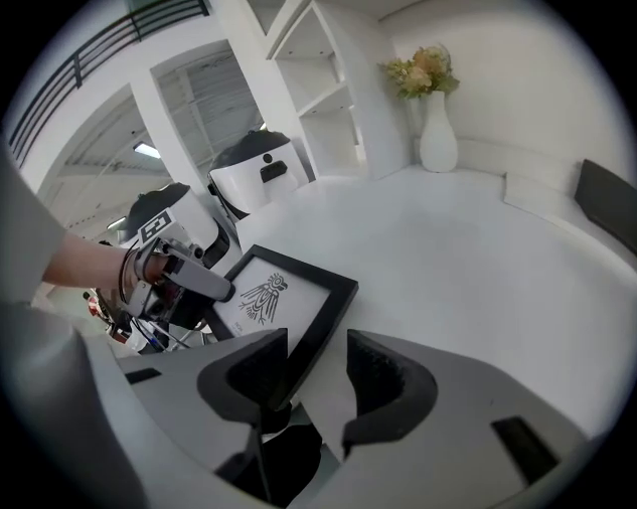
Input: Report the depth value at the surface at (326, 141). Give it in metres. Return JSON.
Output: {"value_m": 0.512}
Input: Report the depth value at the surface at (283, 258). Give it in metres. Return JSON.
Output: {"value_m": 0.157}
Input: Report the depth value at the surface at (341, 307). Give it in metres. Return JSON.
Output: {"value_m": 0.122}
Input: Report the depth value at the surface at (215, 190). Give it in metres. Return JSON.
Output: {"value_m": 0.871}
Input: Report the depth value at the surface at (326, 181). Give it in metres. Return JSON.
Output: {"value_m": 0.497}
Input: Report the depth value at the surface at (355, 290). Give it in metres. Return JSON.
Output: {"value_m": 0.130}
